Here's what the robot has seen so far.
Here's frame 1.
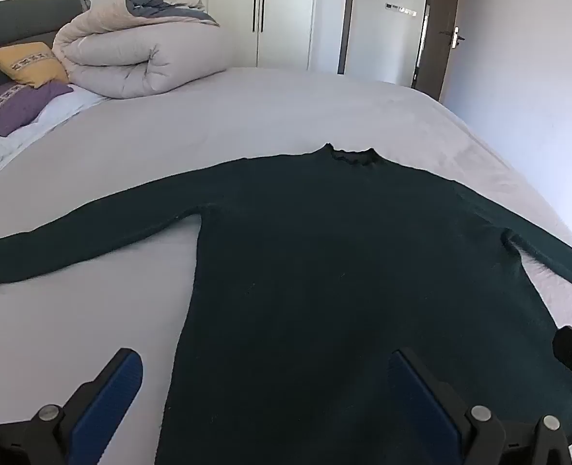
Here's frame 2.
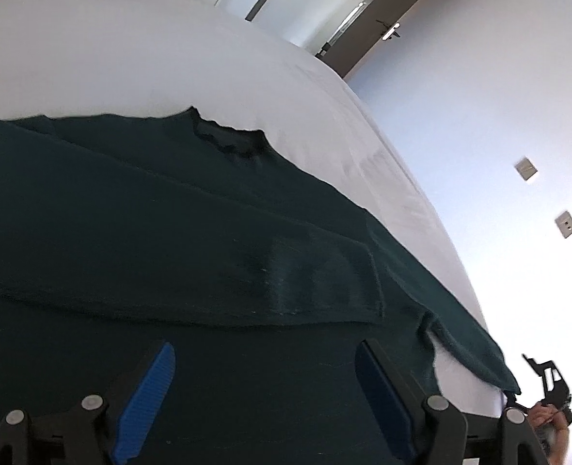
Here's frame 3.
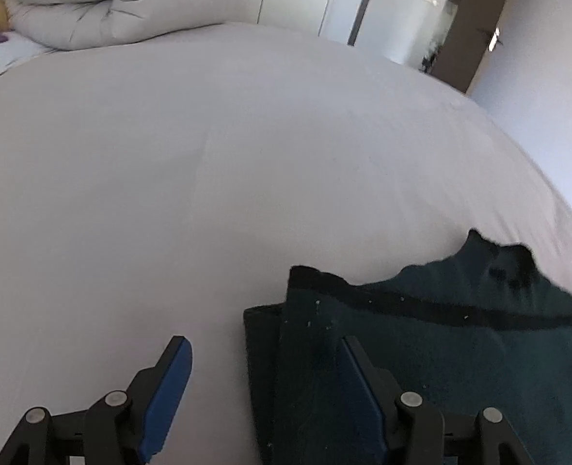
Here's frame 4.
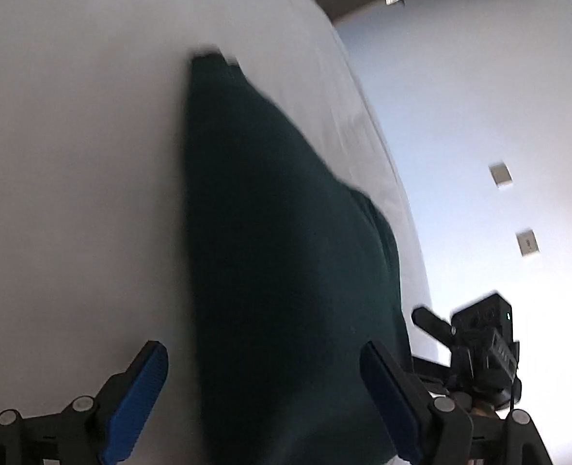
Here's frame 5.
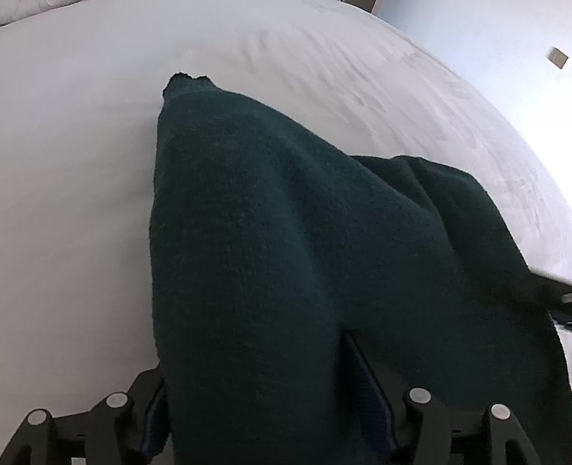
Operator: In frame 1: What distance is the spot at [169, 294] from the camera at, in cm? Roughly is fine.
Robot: Its depth is about 28 cm.
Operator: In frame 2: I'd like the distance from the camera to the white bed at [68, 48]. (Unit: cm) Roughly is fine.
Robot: 27 cm, roughly.
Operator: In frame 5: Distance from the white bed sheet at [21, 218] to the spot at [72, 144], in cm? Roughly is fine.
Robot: roughly 8 cm
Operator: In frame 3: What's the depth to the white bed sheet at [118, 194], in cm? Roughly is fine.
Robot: It's 18 cm away.
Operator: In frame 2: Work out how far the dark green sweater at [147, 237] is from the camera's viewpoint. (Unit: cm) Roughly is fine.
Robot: Around 17 cm.
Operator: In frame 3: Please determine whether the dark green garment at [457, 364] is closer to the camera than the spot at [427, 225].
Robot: Yes.
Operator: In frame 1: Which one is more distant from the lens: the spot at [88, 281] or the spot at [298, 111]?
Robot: The spot at [298, 111].
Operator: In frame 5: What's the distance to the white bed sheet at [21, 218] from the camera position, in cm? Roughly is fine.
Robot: 14 cm, roughly.
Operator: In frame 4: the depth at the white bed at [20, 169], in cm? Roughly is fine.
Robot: I'd estimate 10 cm.
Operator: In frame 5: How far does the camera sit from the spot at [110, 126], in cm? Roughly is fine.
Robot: 22 cm from the camera.
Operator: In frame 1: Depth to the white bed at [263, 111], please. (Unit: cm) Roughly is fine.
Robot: Roughly 76 cm from the viewpoint.
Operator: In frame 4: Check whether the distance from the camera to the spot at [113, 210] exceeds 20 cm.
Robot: No.
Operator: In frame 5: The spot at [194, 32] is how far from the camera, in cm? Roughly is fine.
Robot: Approximately 39 cm.
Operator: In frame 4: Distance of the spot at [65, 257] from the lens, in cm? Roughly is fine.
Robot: Roughly 11 cm.
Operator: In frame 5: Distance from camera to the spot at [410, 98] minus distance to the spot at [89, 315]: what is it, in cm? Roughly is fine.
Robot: Just about 33 cm.
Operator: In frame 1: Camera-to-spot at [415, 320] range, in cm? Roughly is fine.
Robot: Depth: 24 cm.
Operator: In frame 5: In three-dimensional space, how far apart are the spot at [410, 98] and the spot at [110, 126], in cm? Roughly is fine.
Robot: About 46 cm, straight-line.
